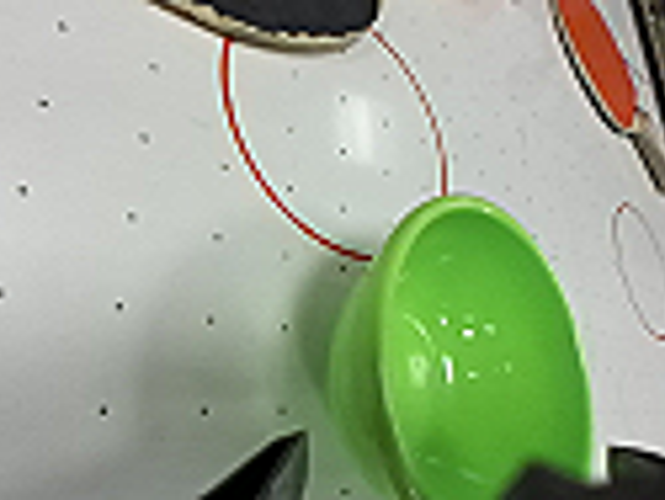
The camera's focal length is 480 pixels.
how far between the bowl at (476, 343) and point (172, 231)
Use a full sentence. In the real scene, the bowl at (476, 343) and point (172, 231) are separated by 126 mm, point to point.
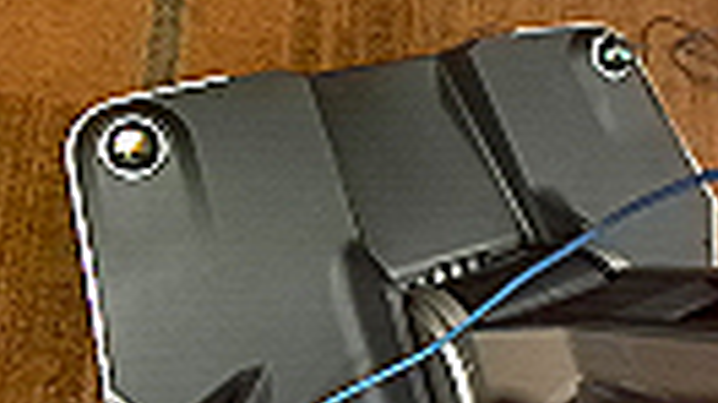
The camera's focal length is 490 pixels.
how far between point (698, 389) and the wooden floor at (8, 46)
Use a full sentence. In the real scene, point (698, 389) and the wooden floor at (8, 46) are separated by 781 mm, point to point.
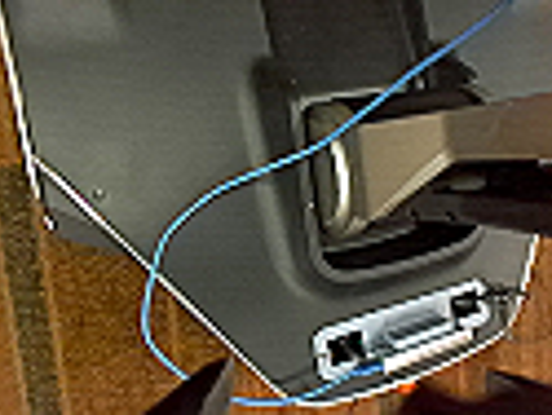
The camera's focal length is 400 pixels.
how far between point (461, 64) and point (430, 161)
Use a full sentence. In the real scene, point (461, 64) and point (430, 161) are separated by 256 mm, point to point.
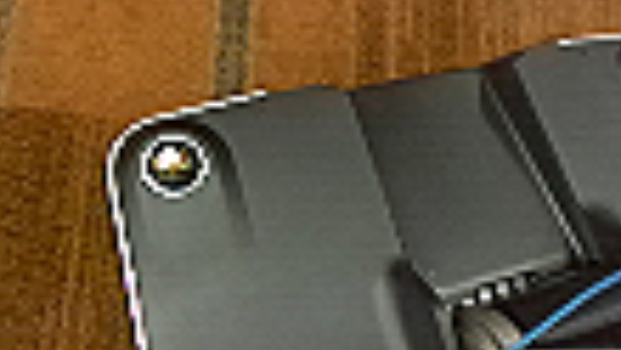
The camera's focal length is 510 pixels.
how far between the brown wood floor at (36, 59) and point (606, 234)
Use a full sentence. In the real scene, the brown wood floor at (36, 59) and point (606, 234) are separated by 741 mm, point to point.
